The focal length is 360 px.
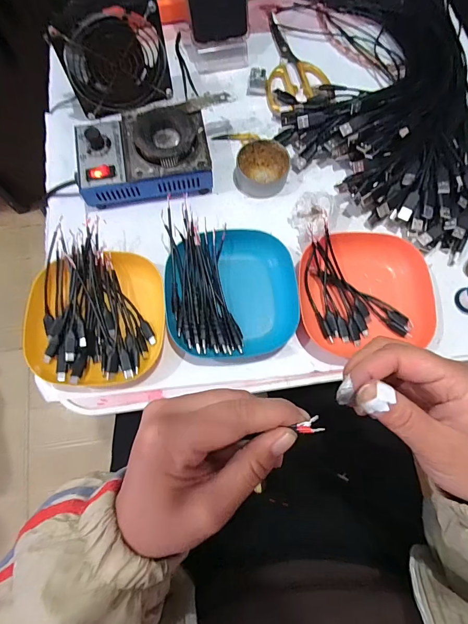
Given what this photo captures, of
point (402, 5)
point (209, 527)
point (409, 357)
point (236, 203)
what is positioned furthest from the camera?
point (402, 5)

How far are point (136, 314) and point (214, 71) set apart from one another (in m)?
0.362

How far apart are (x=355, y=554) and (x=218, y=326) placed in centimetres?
26.6

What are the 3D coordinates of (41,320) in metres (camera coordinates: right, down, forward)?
(-0.200, 0.008, 0.372)

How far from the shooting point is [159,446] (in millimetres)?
175

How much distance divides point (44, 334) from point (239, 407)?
0.276 m

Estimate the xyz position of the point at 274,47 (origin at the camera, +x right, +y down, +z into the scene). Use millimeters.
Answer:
(57, -376, 508)

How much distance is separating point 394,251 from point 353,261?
1.73 inches

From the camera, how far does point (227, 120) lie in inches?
18.66

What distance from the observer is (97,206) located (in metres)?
0.426

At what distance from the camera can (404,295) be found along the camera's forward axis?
0.389 metres

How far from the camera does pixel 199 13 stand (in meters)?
0.457

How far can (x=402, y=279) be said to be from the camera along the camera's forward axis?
1.285 feet

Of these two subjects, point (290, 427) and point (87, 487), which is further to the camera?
point (87, 487)

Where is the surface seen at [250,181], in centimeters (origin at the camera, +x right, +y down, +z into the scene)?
(2.1, -16.2, 44.3)

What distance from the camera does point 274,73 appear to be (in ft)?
1.599

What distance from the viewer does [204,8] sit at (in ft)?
1.491

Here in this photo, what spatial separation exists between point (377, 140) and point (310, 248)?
156mm

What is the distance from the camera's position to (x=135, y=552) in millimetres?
192

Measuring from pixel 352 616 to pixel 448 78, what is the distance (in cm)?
56.0

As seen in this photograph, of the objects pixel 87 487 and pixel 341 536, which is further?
pixel 341 536

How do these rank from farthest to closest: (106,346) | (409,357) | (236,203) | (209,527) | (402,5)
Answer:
(402,5)
(236,203)
(106,346)
(409,357)
(209,527)

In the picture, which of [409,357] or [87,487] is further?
[87,487]
